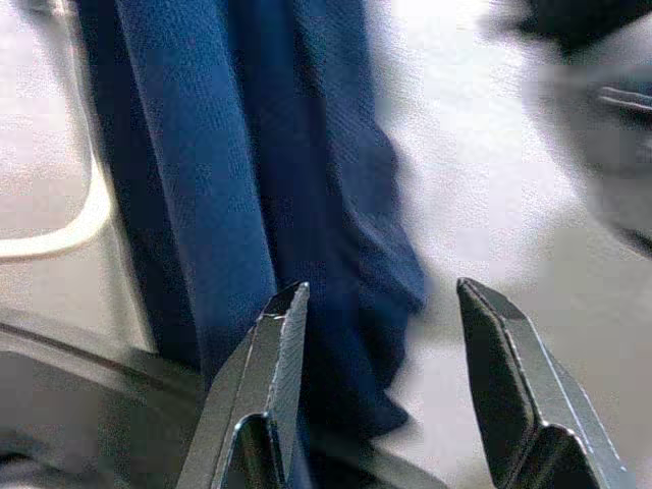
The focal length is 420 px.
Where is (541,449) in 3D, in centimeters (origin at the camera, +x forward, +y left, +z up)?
(6.6, -3.4, -3.3)

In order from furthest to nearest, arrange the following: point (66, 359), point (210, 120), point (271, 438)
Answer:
point (66, 359)
point (210, 120)
point (271, 438)

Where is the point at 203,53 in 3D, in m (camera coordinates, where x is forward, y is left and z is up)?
(0.084, 0.026, 0.039)

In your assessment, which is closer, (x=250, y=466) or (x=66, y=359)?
(x=250, y=466)

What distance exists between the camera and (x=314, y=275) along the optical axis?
11.7 cm

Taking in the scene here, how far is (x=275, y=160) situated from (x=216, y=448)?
0.231 feet

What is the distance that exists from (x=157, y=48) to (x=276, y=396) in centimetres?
7.0

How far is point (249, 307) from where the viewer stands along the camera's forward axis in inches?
3.90

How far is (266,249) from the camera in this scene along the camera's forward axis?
100 mm

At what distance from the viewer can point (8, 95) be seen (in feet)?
1.470

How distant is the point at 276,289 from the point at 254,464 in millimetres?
45

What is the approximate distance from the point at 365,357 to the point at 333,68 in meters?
0.081

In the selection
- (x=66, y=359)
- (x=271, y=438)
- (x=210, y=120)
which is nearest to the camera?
(x=271, y=438)

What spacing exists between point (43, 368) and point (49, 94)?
15.04 inches

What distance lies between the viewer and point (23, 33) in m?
0.450

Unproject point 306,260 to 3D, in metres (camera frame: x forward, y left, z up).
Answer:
(0.116, 0.007, -0.005)

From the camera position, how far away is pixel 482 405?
9.1cm

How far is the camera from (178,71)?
83 millimetres

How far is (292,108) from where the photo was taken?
0.102 m

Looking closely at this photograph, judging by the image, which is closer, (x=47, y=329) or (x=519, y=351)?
(x=519, y=351)

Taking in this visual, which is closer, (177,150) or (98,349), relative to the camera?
(177,150)

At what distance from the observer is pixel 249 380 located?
71 millimetres
